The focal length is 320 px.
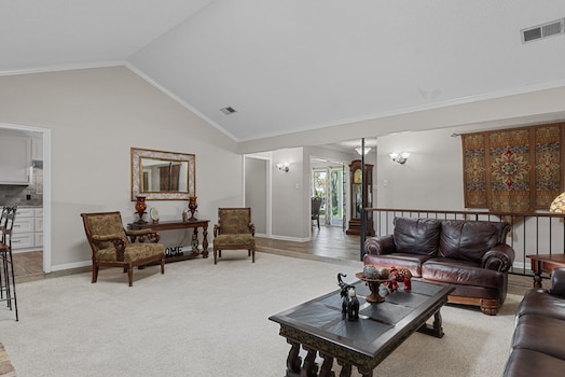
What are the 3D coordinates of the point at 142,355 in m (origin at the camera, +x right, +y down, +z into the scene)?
(-1.02, 1.24, 2.41)

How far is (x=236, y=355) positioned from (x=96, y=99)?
188 inches

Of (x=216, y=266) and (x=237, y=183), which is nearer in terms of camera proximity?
(x=216, y=266)

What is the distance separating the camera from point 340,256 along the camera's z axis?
5.61 m

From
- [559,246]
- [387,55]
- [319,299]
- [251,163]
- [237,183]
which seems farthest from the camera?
[251,163]

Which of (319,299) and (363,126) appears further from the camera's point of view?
(363,126)

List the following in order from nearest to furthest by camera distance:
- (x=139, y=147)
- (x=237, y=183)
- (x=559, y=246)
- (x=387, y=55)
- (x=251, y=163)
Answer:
(x=387, y=55), (x=559, y=246), (x=139, y=147), (x=237, y=183), (x=251, y=163)

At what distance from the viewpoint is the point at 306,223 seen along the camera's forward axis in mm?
7748

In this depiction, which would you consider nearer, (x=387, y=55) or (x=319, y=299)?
(x=319, y=299)

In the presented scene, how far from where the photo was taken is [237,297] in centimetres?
368

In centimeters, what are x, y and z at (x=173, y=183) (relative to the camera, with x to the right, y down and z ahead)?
(-206, -9, 626)

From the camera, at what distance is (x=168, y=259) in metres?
5.59

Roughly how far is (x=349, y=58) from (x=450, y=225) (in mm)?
2477

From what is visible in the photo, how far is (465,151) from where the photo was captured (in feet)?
17.9

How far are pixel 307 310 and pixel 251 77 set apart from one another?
3935 millimetres

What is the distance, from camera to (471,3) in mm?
2946

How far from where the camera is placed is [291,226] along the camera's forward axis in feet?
25.9

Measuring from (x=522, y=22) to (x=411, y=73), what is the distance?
4.16 feet

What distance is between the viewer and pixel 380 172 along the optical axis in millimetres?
6633

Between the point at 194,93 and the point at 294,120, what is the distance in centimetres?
187

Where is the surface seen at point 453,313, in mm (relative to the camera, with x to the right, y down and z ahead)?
(1702, 1250, 3036)

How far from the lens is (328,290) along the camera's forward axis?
3859mm

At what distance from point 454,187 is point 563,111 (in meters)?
2.35
